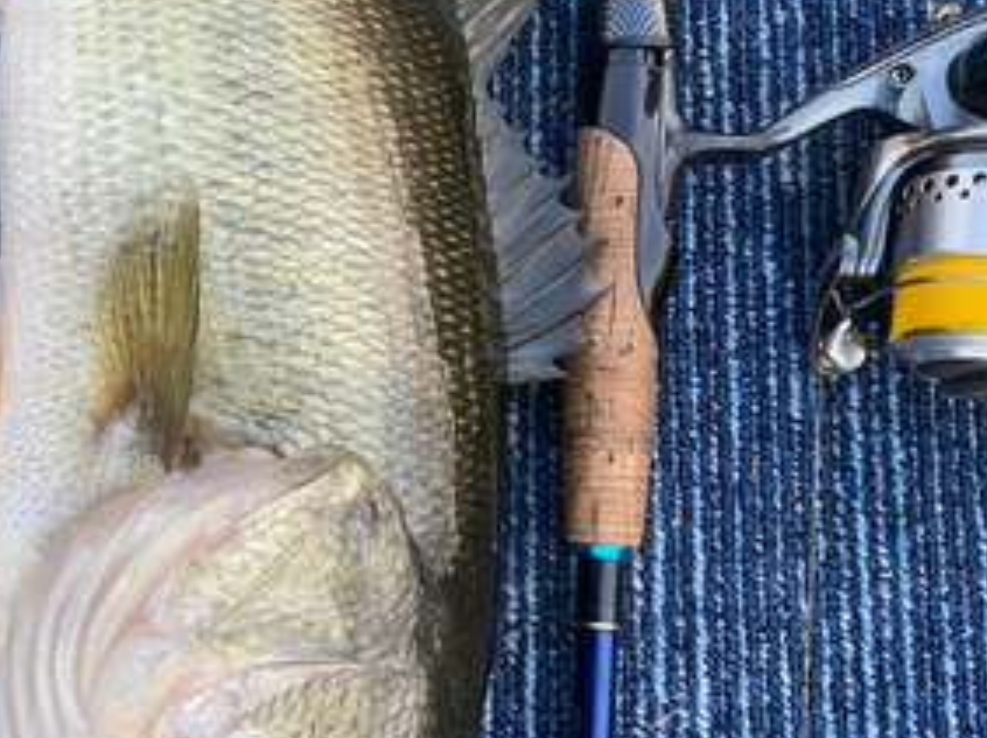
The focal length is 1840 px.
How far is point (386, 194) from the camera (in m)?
0.452
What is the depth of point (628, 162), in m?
0.503
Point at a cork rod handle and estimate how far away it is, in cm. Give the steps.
Location: (610, 362)
Endpoints: (607, 543), (610, 134)
Apparent span = √((610 - 607)² + (543 - 134)²) = 409 px
Physical span ≈ 11.0 cm
Depth = focal length · physical span / apparent span = 1840 · 11.0 / 409 = 49.5 cm
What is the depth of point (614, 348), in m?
0.494
